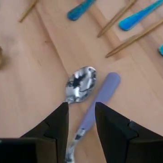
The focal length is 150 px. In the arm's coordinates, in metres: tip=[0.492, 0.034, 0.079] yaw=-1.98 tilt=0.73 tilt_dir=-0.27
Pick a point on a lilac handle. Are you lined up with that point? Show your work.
Lilac handle: pixel (102, 94)
Spot straight below the gripper: (86, 119)
Offset right in the image ≈ 0.021 m
Offset up in the image ≈ 0.031 m
Image right, in the arm's axes = (cos(yaw), sin(yaw)) = (cos(-1.98), sin(-1.98)) = (-0.398, -0.917)
Image up, in the arm's axes = (-sin(yaw), cos(yaw)) = (0.917, -0.398)
Move = offset right × image right + offset up × image up = 0.021 × (-0.398, -0.917) + 0.031 × (0.917, -0.398) = (0.020, -0.032) m
New position = tip + move = (0.492, 0.034) + (0.020, -0.032) = (0.512, 0.002) m
Distance to move = √(0.020² + (-0.032)²) = 0.038 m
Lined up (within 0.02 m)? 0.038 ≥ 0.02, so no
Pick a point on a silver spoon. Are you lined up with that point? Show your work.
Silver spoon: pixel (80, 83)
Spot straight below the gripper: (86, 119)
Offset right in the image ≈ -0.005 m
Offset up in the image ≈ 0.042 m
Image right, in the arm's axes = (cos(yaw), sin(yaw)) = (cos(-1.98), sin(-1.98)) = (-0.398, -0.917)
Image up, in the arm's axes = (-sin(yaw), cos(yaw)) = (0.917, -0.398)
Move = offset right × image right + offset up × image up = -0.005 × (-0.398, -0.917) + 0.042 × (0.917, -0.398) = (0.041, -0.012) m
New position = tip + move = (0.492, 0.034) + (0.041, -0.012) = (0.533, 0.022) m
Distance to move = √(0.041² + (-0.012)²) = 0.043 m
Lined up (within 0.02 m)? 0.043 ≥ 0.02, so no
